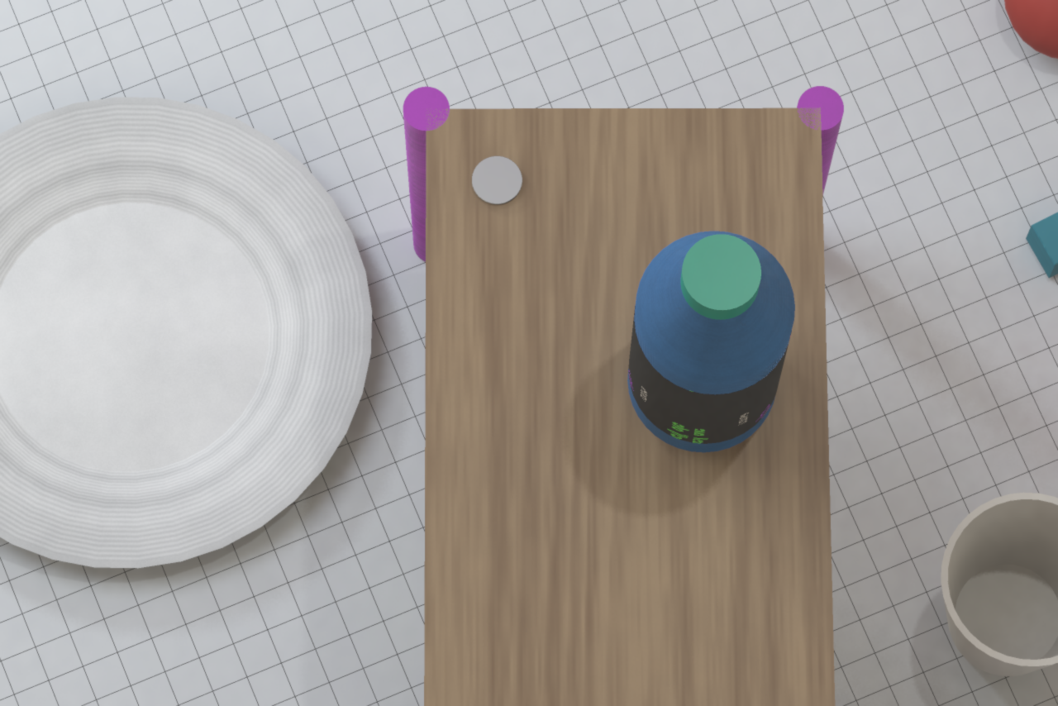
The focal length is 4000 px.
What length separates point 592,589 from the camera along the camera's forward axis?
163.7cm

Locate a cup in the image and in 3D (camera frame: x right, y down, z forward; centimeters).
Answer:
[1005,584], at (21.8, 10.6, 183.3)

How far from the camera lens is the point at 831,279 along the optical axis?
1.875 meters

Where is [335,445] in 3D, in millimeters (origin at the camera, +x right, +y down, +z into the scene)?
(-89, 42, 1836)

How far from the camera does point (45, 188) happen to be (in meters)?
1.875

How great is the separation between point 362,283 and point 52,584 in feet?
0.653

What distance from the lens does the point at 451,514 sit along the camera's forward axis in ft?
5.396

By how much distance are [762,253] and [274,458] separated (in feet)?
1.189

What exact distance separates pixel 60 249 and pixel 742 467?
39.2 centimetres

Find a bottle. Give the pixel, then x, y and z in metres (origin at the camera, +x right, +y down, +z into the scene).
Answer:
[709,341], at (0.069, -0.005, 1.532)

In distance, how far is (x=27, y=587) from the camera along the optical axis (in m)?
1.834

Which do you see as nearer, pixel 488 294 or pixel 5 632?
pixel 488 294

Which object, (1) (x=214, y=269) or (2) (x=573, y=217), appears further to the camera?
(1) (x=214, y=269)

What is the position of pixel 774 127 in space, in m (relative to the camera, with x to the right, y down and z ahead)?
(0.104, -0.095, 1.691)

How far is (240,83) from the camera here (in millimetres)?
1900

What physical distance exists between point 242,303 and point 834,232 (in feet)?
0.918

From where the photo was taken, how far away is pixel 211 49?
1.905 metres

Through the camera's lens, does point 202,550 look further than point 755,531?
Yes

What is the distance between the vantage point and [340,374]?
1847mm
